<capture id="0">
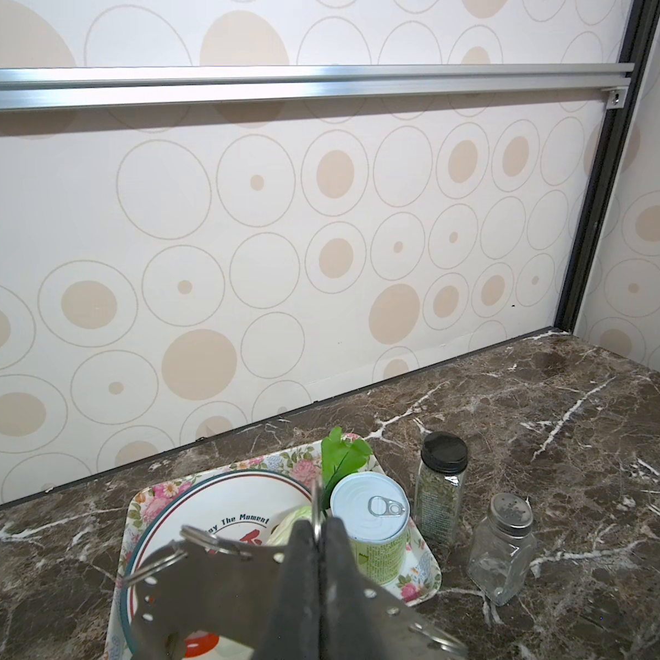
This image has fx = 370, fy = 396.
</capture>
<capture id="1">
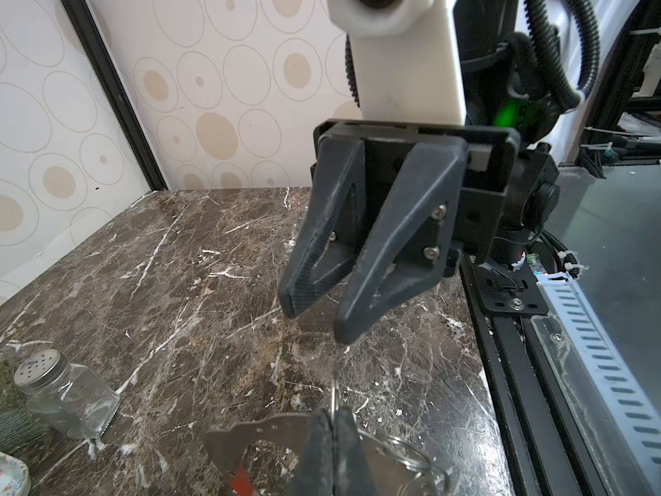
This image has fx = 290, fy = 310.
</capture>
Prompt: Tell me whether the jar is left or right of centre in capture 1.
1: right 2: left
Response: 2: left

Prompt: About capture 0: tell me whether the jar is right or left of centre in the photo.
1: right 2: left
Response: 1: right

